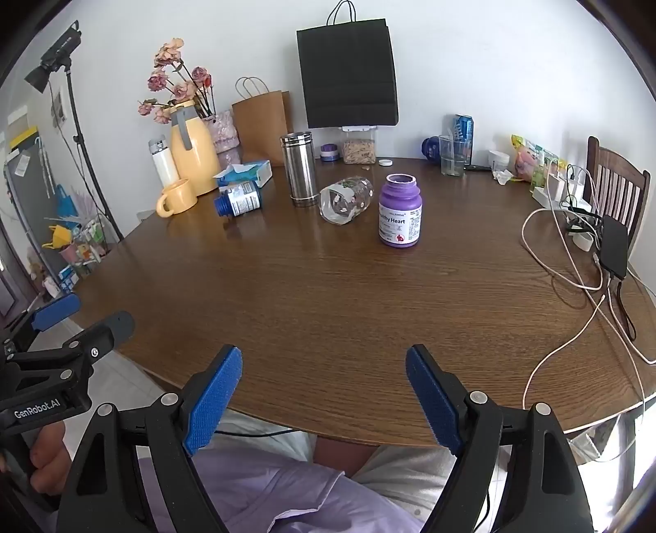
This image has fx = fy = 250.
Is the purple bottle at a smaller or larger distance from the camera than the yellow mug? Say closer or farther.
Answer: closer
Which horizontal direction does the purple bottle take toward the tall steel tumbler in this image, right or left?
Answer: left
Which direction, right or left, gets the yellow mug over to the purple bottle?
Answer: right
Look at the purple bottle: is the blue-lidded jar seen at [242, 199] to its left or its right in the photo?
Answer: left
